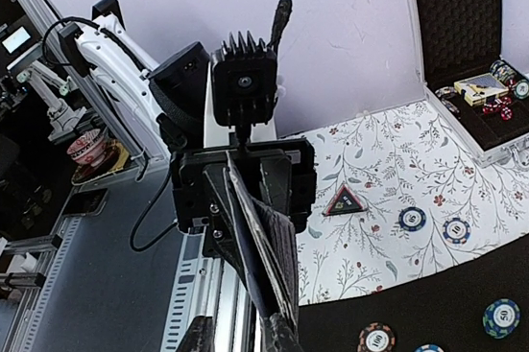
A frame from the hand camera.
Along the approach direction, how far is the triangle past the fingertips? 33.4cm
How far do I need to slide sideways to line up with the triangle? 16.5cm right
